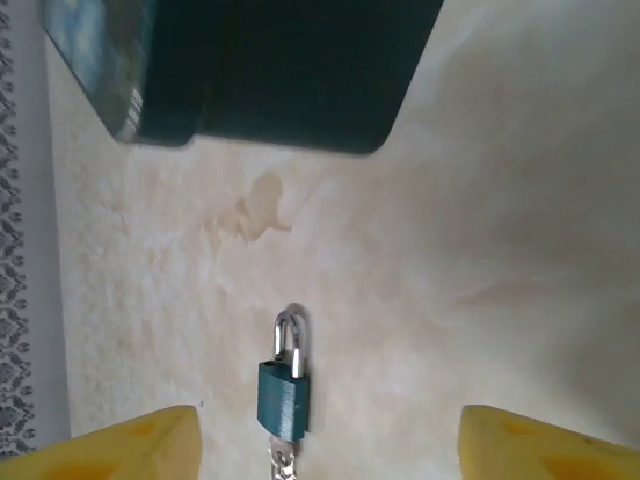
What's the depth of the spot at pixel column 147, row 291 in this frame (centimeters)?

32 cm.

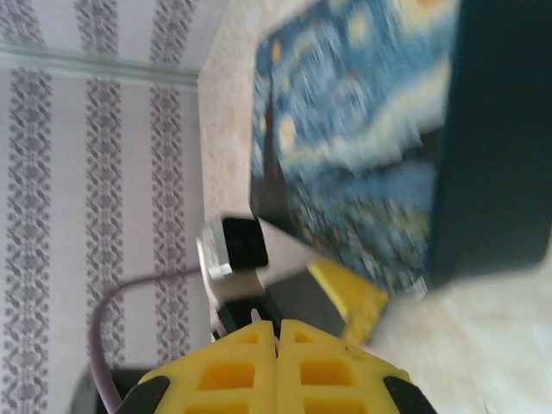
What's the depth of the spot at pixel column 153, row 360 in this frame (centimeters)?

71 cm.

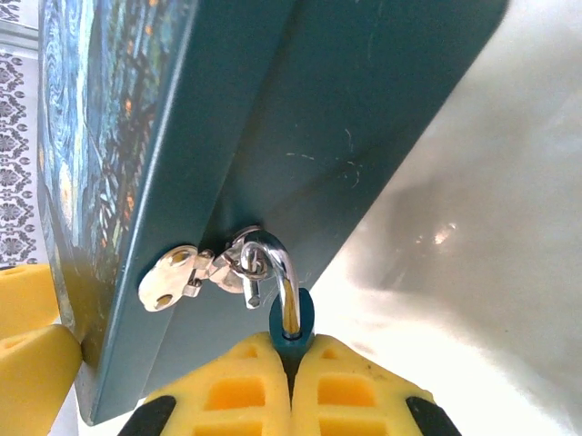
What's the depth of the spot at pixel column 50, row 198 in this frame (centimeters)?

15 cm.

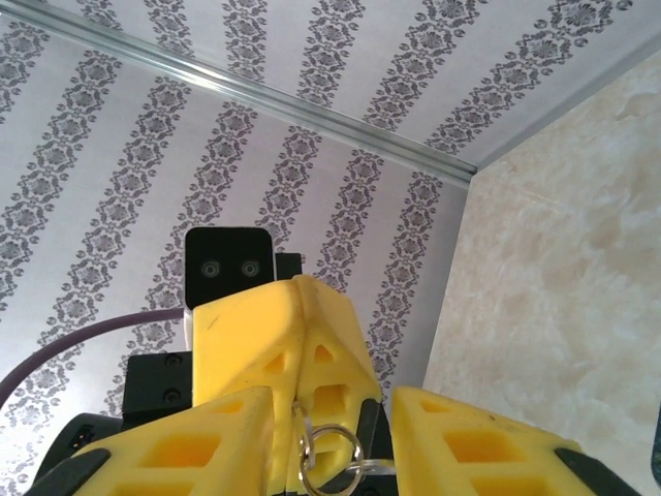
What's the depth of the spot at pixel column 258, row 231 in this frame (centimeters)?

20 cm.

